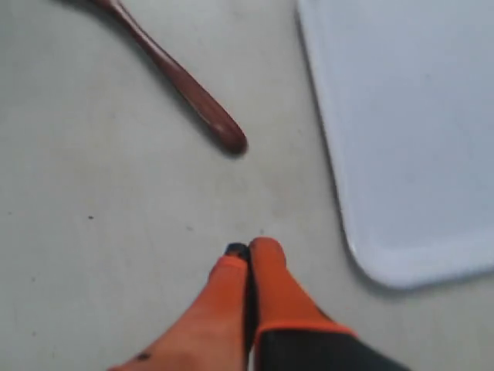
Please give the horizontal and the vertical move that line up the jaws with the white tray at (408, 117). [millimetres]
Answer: 102 mm to the right; 21 mm up.
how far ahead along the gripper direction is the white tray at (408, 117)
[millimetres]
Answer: ~134 mm.
